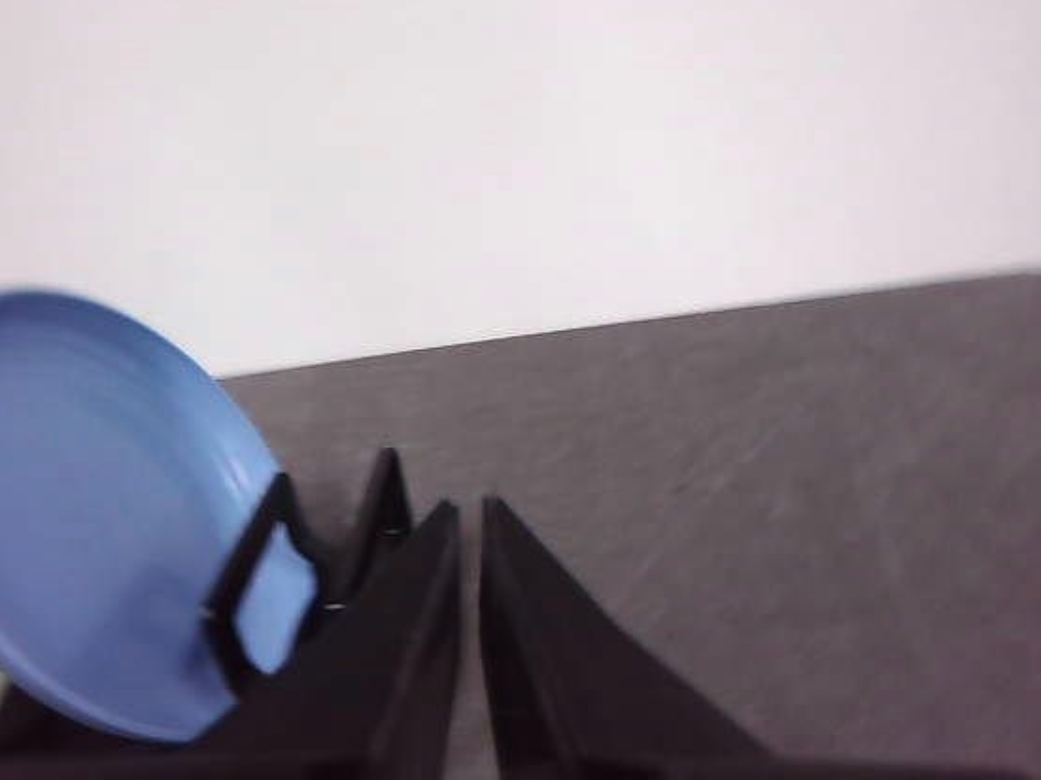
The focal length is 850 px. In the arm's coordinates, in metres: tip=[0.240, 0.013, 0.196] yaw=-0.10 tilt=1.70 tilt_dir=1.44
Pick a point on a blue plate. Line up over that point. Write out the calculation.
Blue plate: at (85, 507)
Going straight down, the gripper lands: below the picture
Gap right in the picture ≈ -0.181 m
Gap up in the picture ≈ 0.220 m
Picture right, in the arm's axes = (cos(yaw), sin(yaw)) = (cos(-0.10), sin(-0.10)) = (0.995, -0.100)
Picture up, in the arm's axes = (-sin(yaw), cos(yaw)) = (0.100, 0.995)
Move = gap right × picture right + gap up × picture up = -0.181 × (0.995, -0.100) + 0.220 × (0.100, 0.995) = (-0.158, 0.237) m
Goal = tip + move = (0.240, 0.013) + (-0.158, 0.237) = (0.082, 0.250) m
Distance to move = √((-0.158)² + 0.237²) = 0.285 m
Lined up before moving (within 0.02 m)? 0.285 ≥ 0.02, so no
